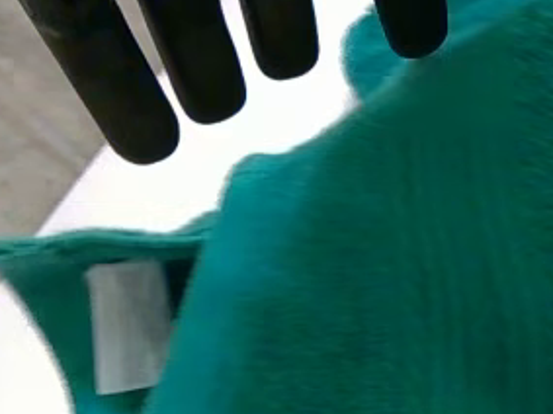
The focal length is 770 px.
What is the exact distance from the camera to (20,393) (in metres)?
0.411

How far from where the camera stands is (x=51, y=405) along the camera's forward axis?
382 millimetres

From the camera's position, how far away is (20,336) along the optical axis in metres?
0.460

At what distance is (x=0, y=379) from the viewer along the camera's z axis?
17.21 inches

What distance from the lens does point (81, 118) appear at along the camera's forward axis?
23.26 inches

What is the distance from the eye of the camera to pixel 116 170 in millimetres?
546

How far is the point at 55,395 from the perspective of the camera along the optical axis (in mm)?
389

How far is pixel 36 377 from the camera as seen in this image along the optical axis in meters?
0.414
